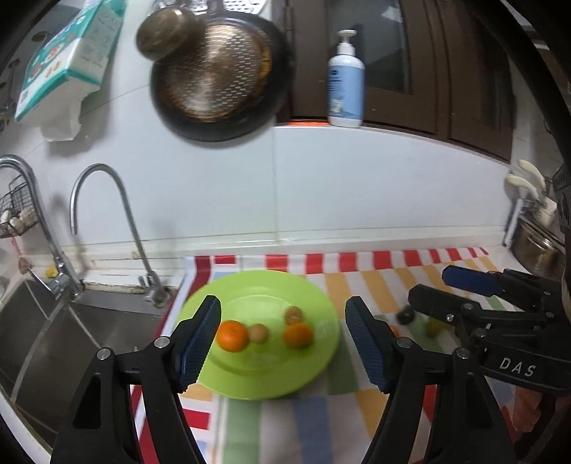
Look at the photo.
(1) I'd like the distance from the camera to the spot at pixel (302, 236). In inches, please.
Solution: It's about 16.0 inches away.
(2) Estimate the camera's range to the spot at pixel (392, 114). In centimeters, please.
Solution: Depth: 35.3 centimeters.
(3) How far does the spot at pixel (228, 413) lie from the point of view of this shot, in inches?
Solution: Roughly 6.9 inches.
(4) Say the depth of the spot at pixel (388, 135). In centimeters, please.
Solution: The spot at pixel (388, 135) sits about 31.4 centimeters away.
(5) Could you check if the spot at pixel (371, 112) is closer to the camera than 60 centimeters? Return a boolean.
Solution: true
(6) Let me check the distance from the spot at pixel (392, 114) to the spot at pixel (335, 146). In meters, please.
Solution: Somewhere around 0.177 meters.
